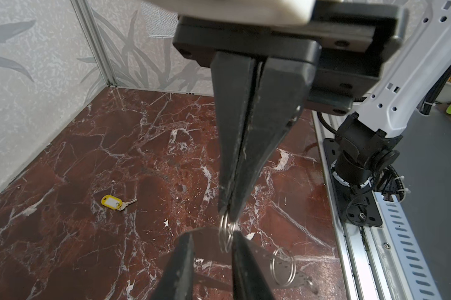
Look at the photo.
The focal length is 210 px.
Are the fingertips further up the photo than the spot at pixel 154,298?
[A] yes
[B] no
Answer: A
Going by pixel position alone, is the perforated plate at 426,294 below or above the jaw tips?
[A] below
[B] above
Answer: A
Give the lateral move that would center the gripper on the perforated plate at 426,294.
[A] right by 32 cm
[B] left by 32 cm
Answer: A
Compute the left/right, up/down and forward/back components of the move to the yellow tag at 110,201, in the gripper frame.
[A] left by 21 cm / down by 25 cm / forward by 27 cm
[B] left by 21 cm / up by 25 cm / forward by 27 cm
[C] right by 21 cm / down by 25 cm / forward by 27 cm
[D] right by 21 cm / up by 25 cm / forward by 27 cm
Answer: A
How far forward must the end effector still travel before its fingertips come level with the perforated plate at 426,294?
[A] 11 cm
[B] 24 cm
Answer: A
